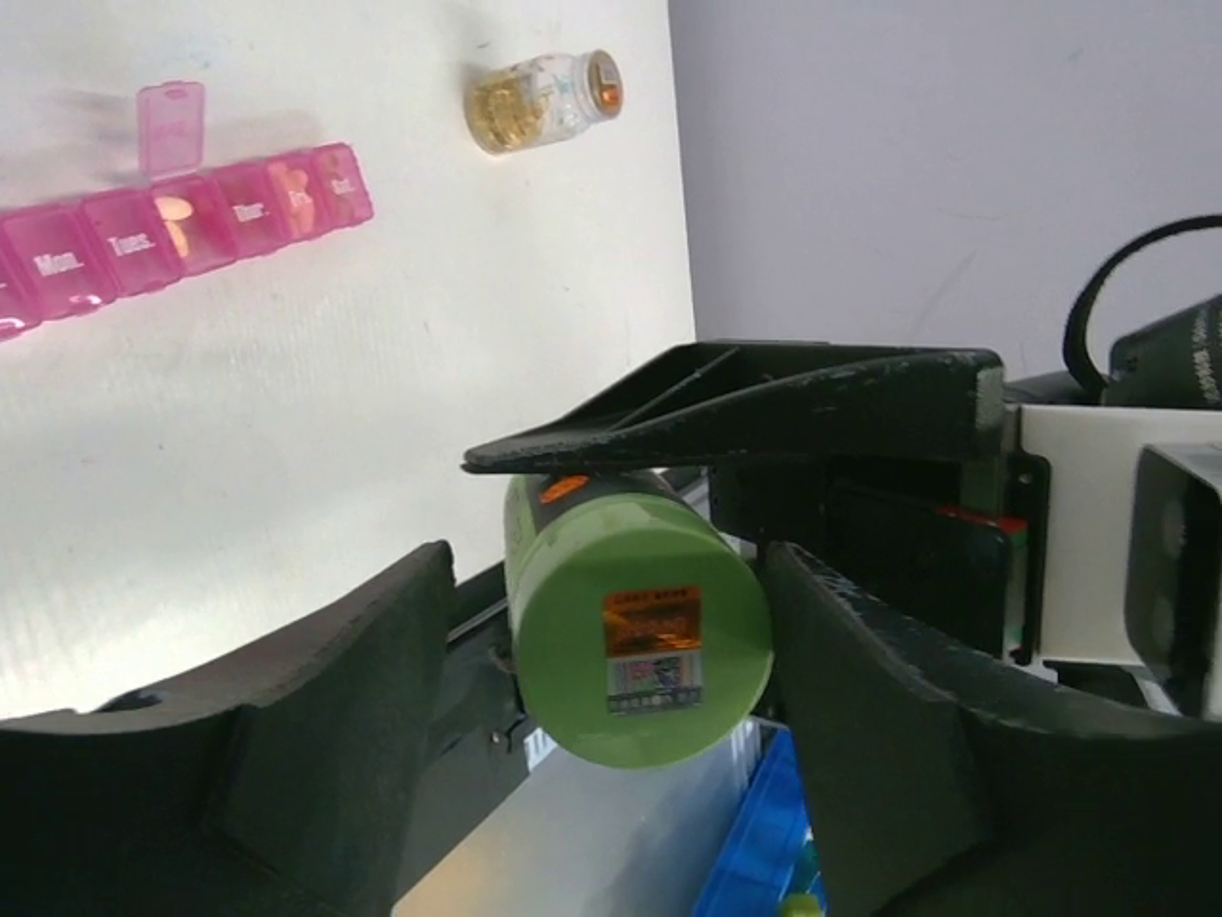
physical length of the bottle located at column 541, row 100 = 4.0 inches
